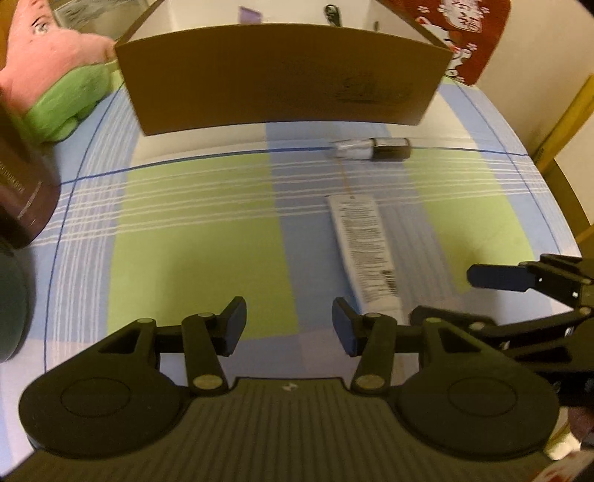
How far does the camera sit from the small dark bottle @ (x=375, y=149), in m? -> around 0.260 metres
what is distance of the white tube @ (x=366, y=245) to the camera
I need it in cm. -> around 21.5 centimetres
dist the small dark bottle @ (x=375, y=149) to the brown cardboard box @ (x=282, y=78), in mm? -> around 116 millimetres
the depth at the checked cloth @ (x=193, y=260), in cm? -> around 20.9 centimetres
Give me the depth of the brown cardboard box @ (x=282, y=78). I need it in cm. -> around 23.5 centimetres
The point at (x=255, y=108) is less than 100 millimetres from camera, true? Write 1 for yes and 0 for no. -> 0
